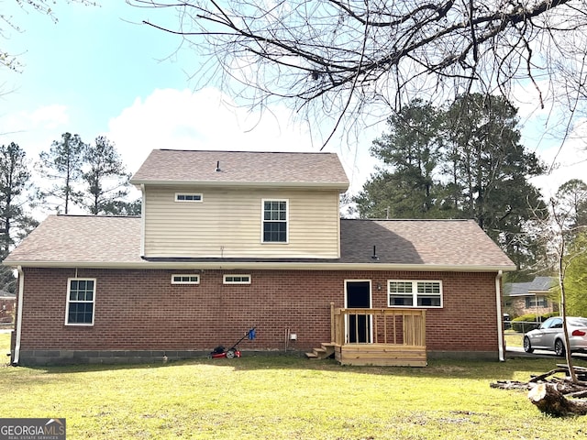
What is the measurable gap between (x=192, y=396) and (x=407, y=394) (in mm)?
3981

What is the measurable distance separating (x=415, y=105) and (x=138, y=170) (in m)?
15.7

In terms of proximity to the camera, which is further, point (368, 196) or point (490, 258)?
point (368, 196)

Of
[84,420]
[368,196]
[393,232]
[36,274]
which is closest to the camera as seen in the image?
[84,420]

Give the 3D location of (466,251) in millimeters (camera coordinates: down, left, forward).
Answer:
(1023, -5588, 18141)

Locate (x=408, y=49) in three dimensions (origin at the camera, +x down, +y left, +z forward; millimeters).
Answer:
(-856, -579, 2824)

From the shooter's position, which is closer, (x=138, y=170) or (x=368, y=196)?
(x=138, y=170)

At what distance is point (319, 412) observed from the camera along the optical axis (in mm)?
8617

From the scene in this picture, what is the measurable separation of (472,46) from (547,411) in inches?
288

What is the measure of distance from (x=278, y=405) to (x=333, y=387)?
2.51 m

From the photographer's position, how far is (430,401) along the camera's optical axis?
977 cm

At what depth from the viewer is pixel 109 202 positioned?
43656mm

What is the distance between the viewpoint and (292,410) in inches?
344

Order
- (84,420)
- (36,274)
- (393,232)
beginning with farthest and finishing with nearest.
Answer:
1. (393,232)
2. (36,274)
3. (84,420)

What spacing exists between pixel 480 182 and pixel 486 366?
8.15 meters

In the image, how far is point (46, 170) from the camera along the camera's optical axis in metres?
43.8

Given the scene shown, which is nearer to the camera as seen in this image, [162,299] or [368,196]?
[162,299]

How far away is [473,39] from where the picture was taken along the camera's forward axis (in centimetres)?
260

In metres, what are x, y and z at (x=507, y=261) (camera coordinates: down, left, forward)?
(1.28, -6.58, 17.23)

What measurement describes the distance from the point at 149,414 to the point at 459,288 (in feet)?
37.6

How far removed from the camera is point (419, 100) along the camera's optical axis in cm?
312

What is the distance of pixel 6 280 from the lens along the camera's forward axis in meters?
49.6

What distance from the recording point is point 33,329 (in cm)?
1647
